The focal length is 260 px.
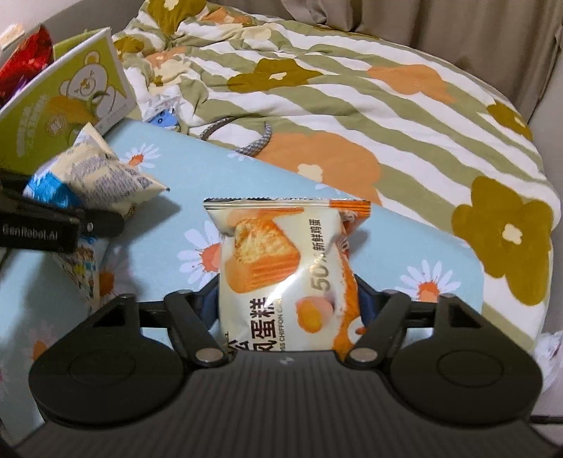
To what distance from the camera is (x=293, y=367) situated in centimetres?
5.4

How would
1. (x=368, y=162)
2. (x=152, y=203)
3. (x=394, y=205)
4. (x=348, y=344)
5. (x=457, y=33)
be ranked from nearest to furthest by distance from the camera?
(x=348, y=344) < (x=152, y=203) < (x=394, y=205) < (x=368, y=162) < (x=457, y=33)

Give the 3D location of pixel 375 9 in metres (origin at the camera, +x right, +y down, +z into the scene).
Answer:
(0.382, -0.878, 0.791)

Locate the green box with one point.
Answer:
(70, 102)

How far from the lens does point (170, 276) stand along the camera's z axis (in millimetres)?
167

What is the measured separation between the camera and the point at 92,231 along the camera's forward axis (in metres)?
0.14

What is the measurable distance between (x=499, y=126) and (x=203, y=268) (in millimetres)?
830

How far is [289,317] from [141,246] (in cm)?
14.2

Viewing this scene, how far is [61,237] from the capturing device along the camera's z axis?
0.10m

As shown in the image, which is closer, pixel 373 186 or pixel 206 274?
pixel 206 274

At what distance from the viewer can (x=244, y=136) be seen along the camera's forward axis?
1.707 feet

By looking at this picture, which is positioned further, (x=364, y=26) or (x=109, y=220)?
(x=364, y=26)

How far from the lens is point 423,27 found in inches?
31.53

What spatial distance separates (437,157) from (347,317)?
0.51 m

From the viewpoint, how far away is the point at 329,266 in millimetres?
106

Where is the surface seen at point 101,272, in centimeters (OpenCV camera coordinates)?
(-14.4, 4.3, 16.6)

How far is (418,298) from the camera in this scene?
153 mm

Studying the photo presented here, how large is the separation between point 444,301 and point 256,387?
0.07 m
